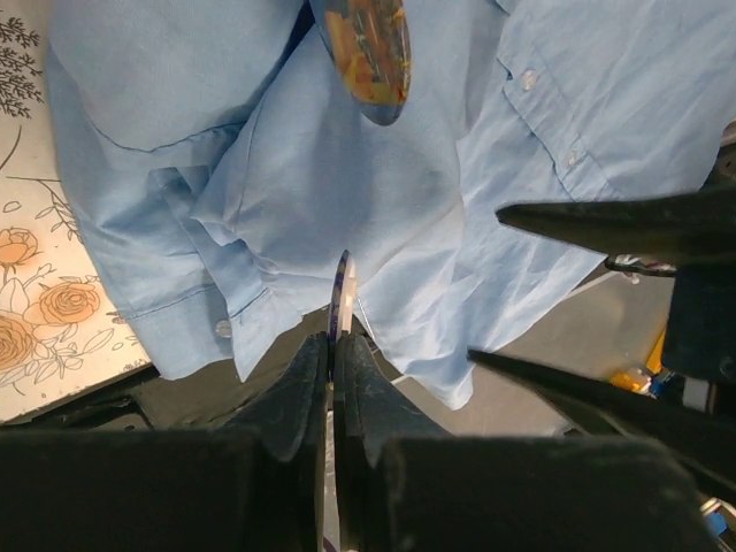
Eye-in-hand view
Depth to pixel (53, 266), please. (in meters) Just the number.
0.221

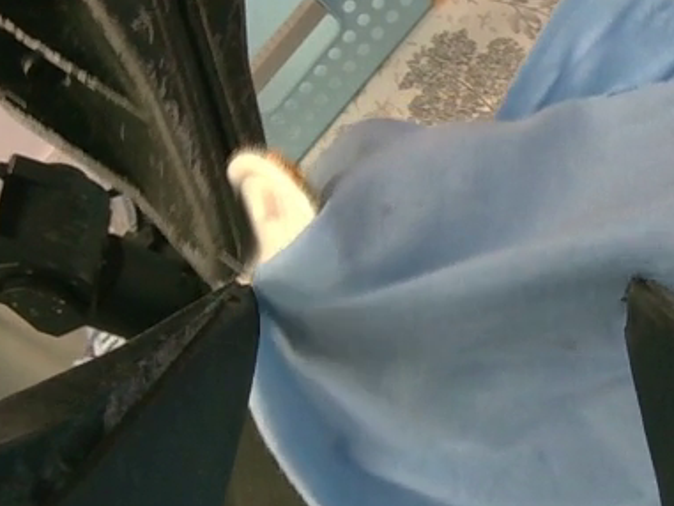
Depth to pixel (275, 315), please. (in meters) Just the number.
0.151

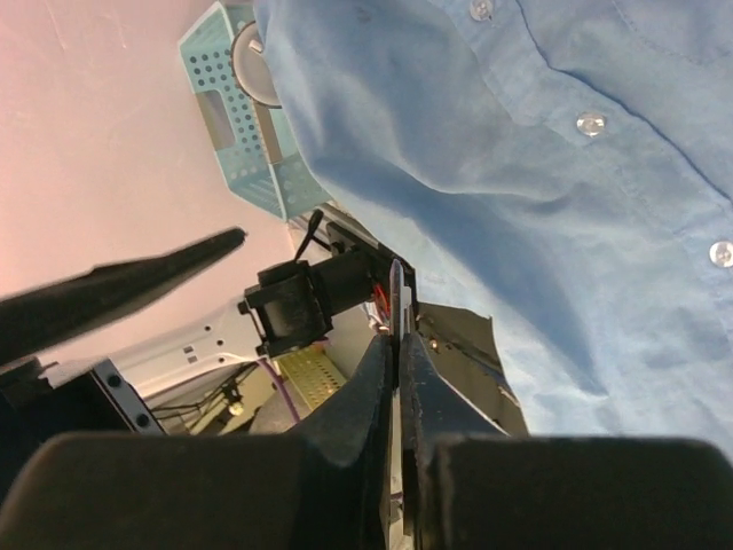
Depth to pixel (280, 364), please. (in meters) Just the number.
0.946

